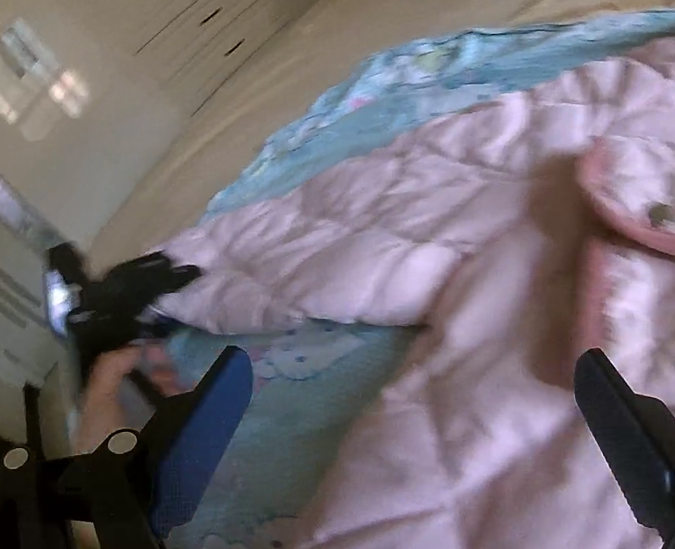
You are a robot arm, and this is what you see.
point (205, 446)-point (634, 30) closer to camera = Point (205, 446)
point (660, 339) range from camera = 13.2 cm
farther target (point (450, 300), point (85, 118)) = Point (85, 118)
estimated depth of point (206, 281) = 38.5 cm
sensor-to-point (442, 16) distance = 56.1 cm
